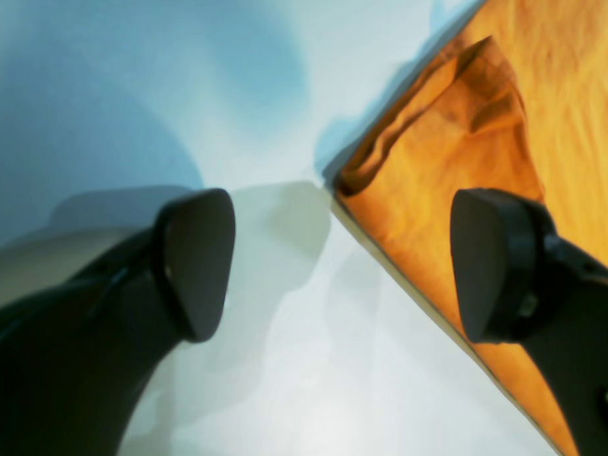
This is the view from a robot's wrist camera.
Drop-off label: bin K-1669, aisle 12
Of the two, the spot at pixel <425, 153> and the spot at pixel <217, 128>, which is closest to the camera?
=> spot at pixel <217, 128>
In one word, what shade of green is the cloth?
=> Orange
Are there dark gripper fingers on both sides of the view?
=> Yes, on both sides.
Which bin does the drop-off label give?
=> The label gives bin K-1669.
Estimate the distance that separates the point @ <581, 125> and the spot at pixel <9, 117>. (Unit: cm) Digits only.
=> 31.5
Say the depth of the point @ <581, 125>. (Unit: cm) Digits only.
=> 23.8
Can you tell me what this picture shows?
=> Two dark gripper fingers are over a pale surface, with a folded piece of orange cloth lying on the right side.
